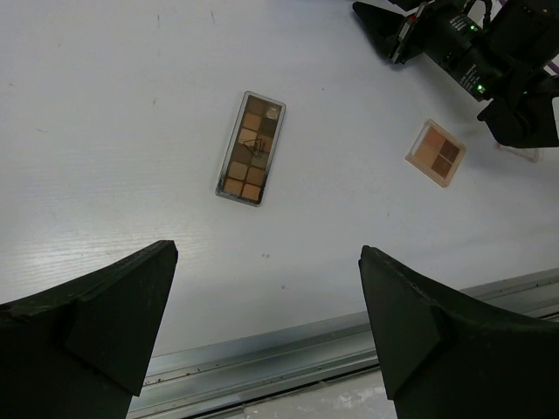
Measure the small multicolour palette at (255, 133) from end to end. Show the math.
Actual size: about 12.7 cm
Edge pixels: (237, 200), (265, 98)
Apparent size = sqrt((265 - 237)^2 + (200 - 98)^2) = 106 px
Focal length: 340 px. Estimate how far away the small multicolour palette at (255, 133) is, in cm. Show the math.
Depth = focal length * actual size / apparent size = 340 * 12.7 / 106 = 40.7 cm
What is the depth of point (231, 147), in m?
0.386
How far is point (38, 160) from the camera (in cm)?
34.3
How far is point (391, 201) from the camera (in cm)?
43.1
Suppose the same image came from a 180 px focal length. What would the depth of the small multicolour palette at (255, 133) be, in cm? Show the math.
Depth = focal length * actual size / apparent size = 180 * 12.7 / 106 = 21.6 cm
